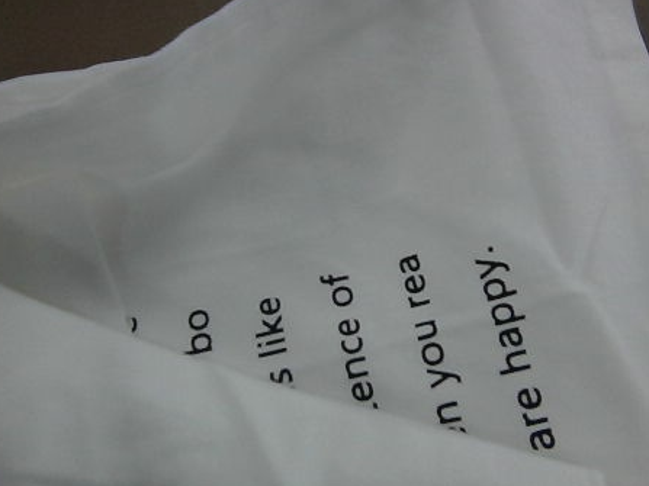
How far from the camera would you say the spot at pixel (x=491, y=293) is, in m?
roughly 0.199 m
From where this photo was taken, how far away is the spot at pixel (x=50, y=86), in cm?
roughly 23.8 cm
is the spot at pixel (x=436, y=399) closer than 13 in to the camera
yes
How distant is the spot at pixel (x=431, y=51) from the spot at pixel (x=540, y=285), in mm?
roughly 87 mm
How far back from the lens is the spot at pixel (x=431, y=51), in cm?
roughly 22.6 cm
